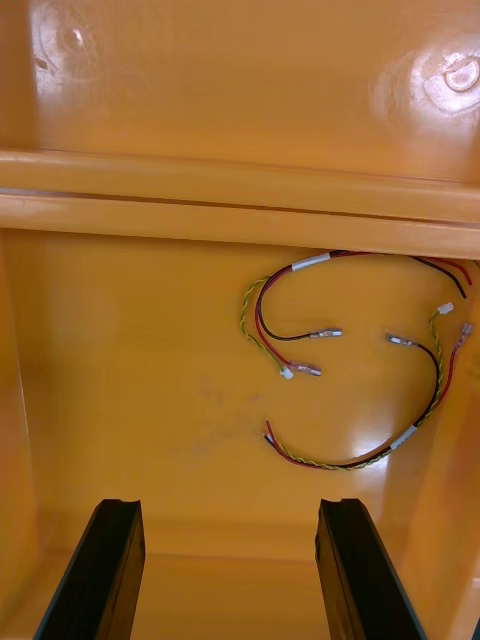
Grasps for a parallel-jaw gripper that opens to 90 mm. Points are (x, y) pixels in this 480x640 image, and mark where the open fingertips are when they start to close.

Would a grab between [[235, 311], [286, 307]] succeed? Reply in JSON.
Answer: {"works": true}

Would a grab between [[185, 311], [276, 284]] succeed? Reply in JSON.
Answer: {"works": false, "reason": "slips"}

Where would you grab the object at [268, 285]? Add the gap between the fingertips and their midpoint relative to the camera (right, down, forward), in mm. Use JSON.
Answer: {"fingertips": [[238, 306], [282, 305]], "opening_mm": 28, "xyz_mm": [18, -9, 251]}

